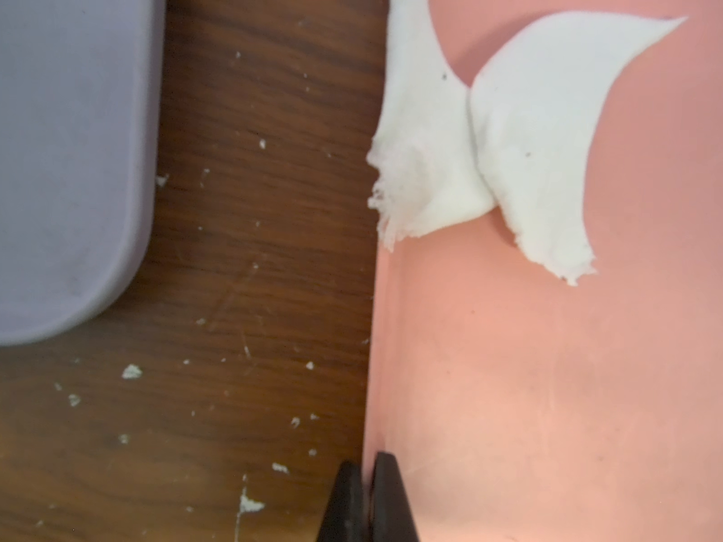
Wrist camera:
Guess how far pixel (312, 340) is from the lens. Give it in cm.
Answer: 9.1
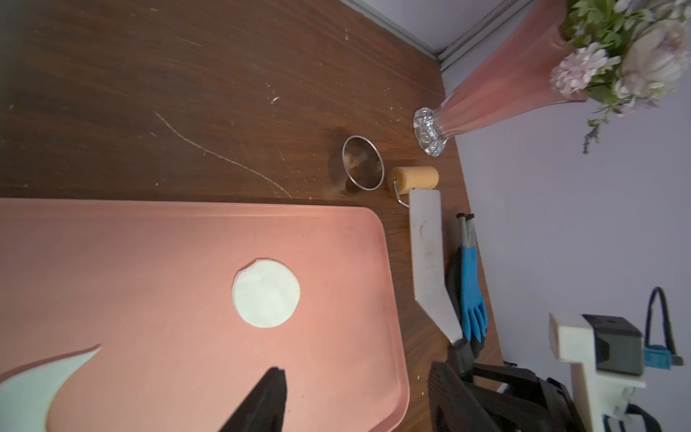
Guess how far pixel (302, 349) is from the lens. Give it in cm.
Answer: 26.0
